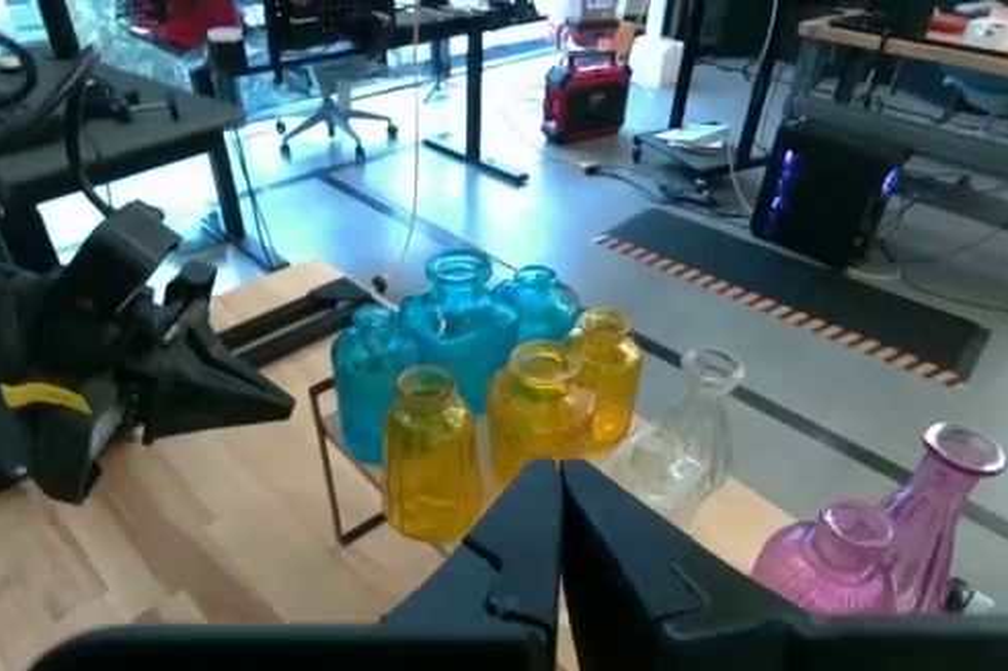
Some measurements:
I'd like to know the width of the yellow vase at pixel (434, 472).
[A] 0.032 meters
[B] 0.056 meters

B

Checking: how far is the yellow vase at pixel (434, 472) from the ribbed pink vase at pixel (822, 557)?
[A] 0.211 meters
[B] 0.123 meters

A

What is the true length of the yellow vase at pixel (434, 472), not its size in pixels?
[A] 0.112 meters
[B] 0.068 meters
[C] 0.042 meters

A

